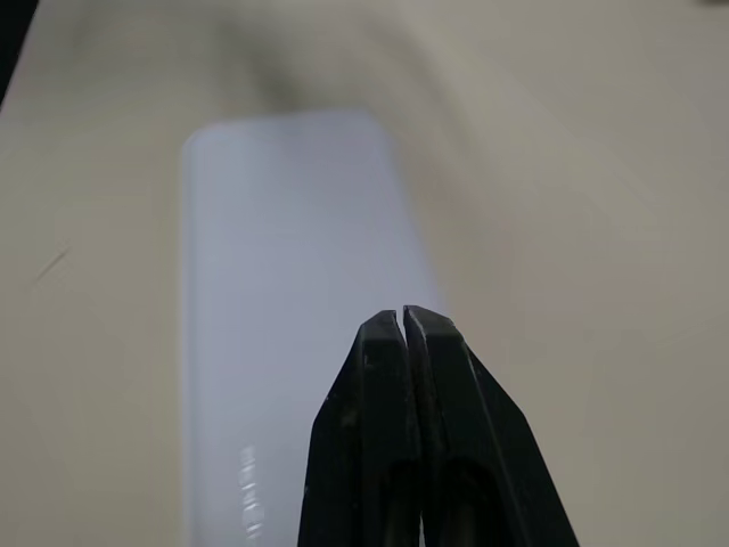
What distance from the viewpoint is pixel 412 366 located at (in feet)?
0.243

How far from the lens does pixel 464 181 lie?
0.212 m

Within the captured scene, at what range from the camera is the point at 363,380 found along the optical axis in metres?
0.069

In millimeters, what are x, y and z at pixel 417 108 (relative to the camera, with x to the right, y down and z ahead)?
(30, -89, 239)

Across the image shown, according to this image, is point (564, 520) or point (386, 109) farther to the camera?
point (386, 109)

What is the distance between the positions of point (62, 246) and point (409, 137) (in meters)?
0.165

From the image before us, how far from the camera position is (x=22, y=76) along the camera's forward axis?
0.244 meters

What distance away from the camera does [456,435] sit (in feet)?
0.198

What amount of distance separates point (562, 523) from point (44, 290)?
0.195 meters

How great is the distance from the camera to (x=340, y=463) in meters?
0.060

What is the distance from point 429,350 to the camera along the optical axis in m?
0.073

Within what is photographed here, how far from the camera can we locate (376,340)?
0.077 m

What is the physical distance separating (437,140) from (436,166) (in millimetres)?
20

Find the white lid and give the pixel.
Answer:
[285, 227]

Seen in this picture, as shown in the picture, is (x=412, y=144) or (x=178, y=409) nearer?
(x=178, y=409)

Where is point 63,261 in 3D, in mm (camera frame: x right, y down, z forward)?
(-123, -6, 183)
